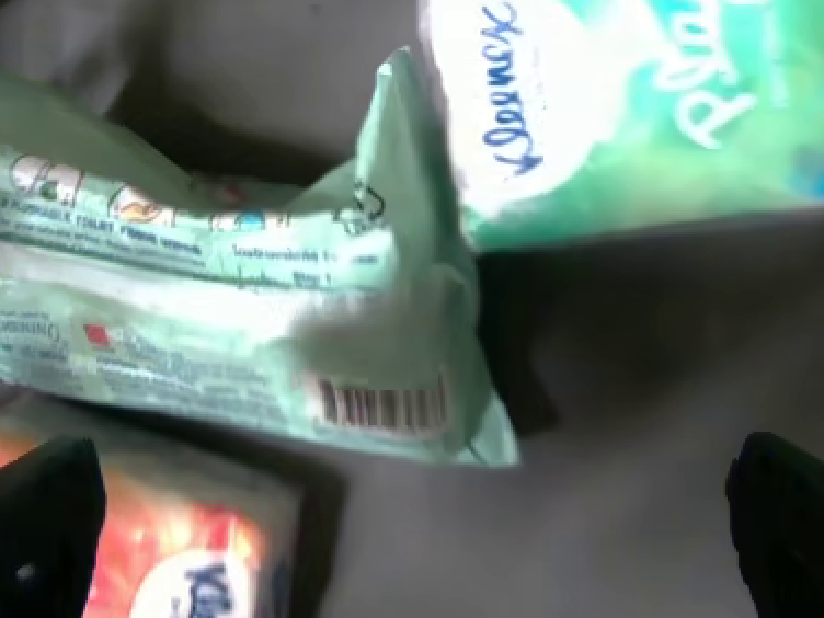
**Question:** Locate the Kleenex pack first; is the green packet on its left or right side in the image? Answer in JSON.
**Answer:** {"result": "left"}

**Question:** To get to the green packet, does the Kleenex pack need to travel up or down in the frame? Answer in JSON.
**Answer:** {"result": "down"}

